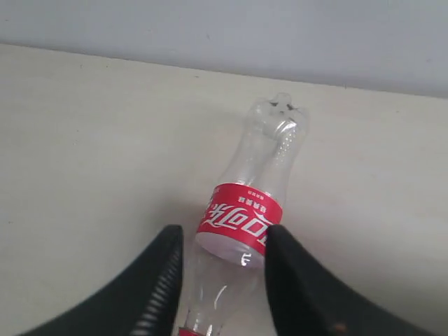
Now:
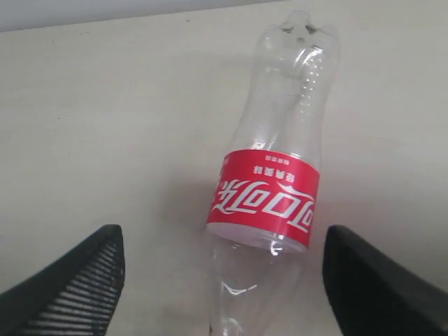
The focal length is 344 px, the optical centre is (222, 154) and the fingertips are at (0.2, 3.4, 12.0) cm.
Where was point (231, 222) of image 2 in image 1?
[217, 233]
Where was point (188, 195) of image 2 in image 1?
[179, 213]
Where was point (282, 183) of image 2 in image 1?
[257, 212]
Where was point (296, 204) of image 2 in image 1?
[264, 228]
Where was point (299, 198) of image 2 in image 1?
[267, 225]
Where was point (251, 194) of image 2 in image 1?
[234, 216]
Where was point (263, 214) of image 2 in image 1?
[241, 231]
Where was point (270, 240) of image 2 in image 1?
[243, 251]
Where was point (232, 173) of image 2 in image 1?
[222, 199]
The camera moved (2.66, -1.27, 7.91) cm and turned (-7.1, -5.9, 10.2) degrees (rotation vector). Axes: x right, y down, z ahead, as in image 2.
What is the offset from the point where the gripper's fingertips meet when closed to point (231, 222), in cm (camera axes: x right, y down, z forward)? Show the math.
In image 1: (217, 233)
Lens distortion: small
With the camera's turn undone = (217, 233) rotated by (7.1, 5.9, -10.2) degrees = (262, 186)
Disparity in y = 186 - 222 = -36 px
Pixels from centre = 186 - 154 = 32 px
Depth = (focal length × move down - pixels from centre × move ahead) / disparity = (344 × (-1.27) - 32 × 7.91) / (-36) = (-436.88 - 253.12) / (-36) = -690 / (-36) = 19.2 cm
Right of the camera = (x - centre x) × depth / focal length = (231 - 222) × 19.2 / 344 = 0.5 cm
Down from the camera = (y - centre y) × depth / focal length = (222 - 154) × 19.2 / 344 = 3.8 cm
Offset = (right, down, depth) - fingertips = (0.5, 3.8, 19.2) - (0.2, 3.4, 12.0) = (0.3, 0.4, 7.2) cm
Between the fingers? no
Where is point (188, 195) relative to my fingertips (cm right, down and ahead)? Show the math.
In image 1: (179, 213)
Lens distortion: small
With the camera's turn undone = (179, 213) rotated by (7.1, 5.9, -10.2) degrees = (222, 173)
Disparity in x = 222 - 188 = 34 px
Pixels from centre = 222 - 222 = 0 px
Depth = (focal length × move right - pixels from centre × move ahead) / disparity = (344 × 2.66 - 0 × 7.91) / 34 = (915.04 - 0) / 34 = 915.04 / 34 = 26.9 cm
Right of the camera = (x - centre x) × depth / focal length = (188 - 222) × 26.9 / 344 = -2.7 cm
Down from the camera = (y - centre y) × depth / focal length = (195 - 154) × 26.9 / 344 = 3.2 cm
Offset = (right, down, depth) - fingertips = (-2.7, 3.2, 26.9) - (0.2, 3.4, 12.0) = (-2.9, -0.2, 14.9) cm
Between the fingers? no
